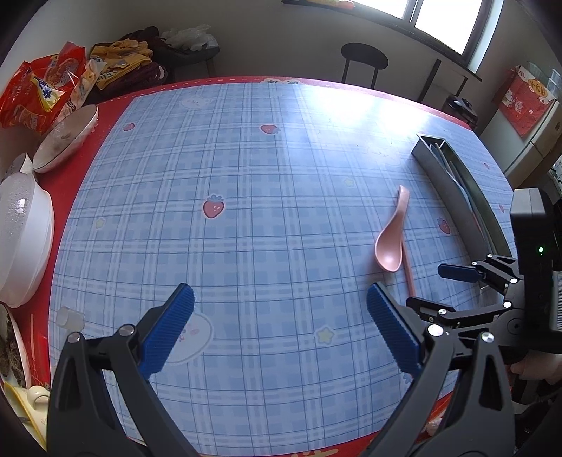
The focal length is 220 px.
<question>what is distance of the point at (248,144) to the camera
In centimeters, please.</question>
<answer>~29.4 centimeters</answer>
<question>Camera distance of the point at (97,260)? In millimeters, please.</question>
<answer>~187 millimeters</answer>
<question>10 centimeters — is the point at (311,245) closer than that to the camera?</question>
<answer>no</answer>
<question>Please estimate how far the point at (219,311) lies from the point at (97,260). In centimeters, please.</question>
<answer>~16.8 centimeters</answer>
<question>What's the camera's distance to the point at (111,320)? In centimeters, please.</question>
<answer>~16.0 centimeters</answer>
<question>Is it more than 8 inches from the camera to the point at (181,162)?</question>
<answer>yes</answer>
